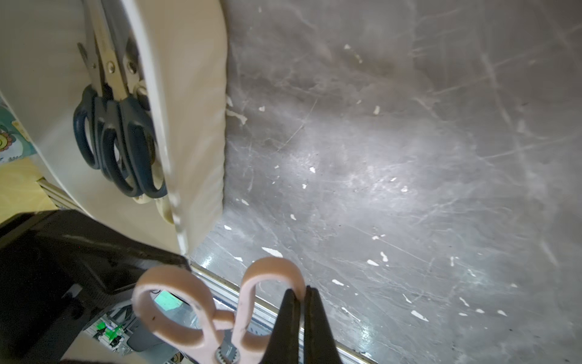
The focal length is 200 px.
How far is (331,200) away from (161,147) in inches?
4.78

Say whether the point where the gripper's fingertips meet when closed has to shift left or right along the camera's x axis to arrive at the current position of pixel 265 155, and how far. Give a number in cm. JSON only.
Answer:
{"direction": "left", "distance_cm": 2.8}

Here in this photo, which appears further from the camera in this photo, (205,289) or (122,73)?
(122,73)

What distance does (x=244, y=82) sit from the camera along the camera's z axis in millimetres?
147

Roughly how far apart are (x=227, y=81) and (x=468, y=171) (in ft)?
0.549

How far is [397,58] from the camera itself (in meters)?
0.106

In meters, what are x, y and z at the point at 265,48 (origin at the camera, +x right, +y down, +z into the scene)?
(-0.021, -0.079, 0.130)

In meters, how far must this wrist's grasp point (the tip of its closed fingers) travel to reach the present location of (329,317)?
0.208

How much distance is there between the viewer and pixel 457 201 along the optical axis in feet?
0.428

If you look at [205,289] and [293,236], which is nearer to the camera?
[205,289]

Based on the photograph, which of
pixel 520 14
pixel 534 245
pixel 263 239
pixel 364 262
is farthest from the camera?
pixel 263 239

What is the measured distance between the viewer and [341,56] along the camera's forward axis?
0.379 feet

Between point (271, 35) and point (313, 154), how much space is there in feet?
0.249

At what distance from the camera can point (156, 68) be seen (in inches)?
3.32

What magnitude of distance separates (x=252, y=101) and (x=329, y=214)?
0.348ft

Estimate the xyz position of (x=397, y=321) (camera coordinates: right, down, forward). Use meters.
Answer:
(0.105, 0.136, 0.216)

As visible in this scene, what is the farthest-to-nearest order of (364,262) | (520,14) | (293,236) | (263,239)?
(263,239)
(293,236)
(364,262)
(520,14)

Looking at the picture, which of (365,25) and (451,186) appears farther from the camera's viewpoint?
(451,186)

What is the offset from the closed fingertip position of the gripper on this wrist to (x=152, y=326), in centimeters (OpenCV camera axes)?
(-7.5, 1.8, 0.9)

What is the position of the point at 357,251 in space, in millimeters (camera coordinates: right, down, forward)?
(55, 59, 187)

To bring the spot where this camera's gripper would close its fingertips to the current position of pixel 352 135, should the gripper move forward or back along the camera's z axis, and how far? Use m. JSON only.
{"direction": "forward", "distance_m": 0.041}

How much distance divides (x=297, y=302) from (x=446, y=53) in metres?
0.127

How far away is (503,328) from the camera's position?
167 millimetres

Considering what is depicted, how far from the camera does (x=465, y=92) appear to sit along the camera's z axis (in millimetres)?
103

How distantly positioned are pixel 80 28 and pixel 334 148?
0.222m

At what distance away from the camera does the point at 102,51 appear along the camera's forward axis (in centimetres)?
14.0

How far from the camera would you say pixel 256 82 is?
0.468ft
